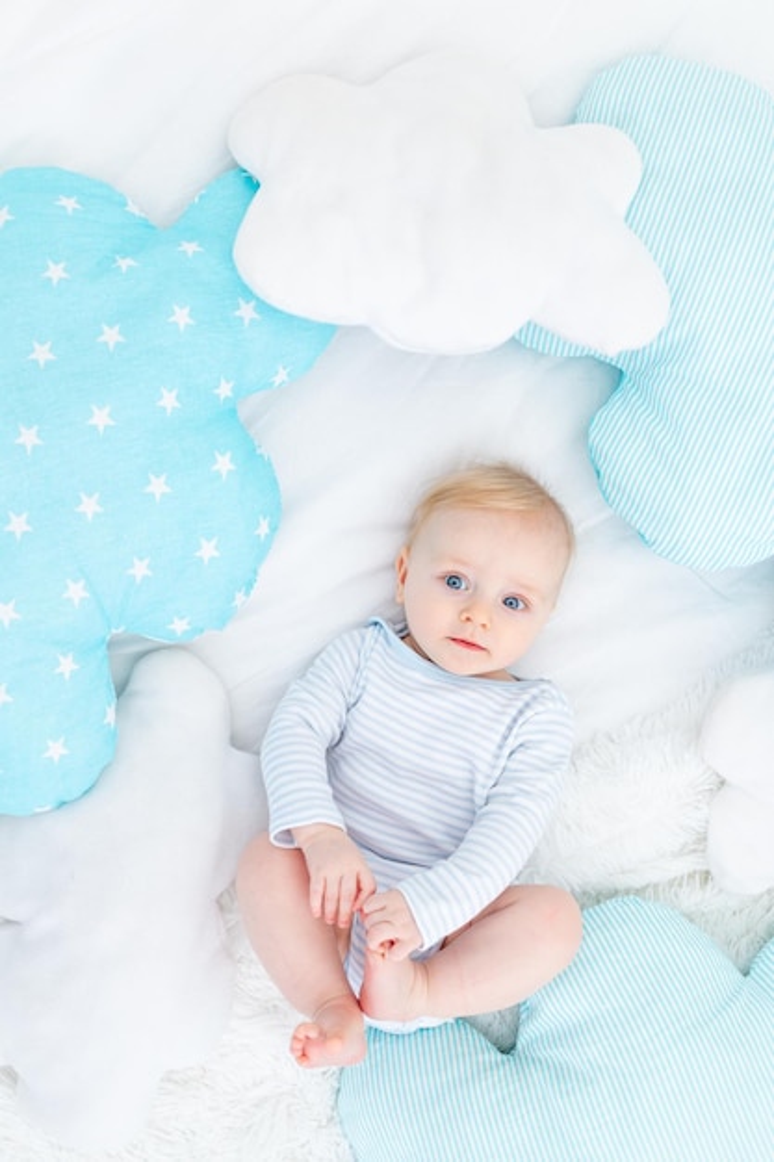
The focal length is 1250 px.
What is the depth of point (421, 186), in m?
1.125
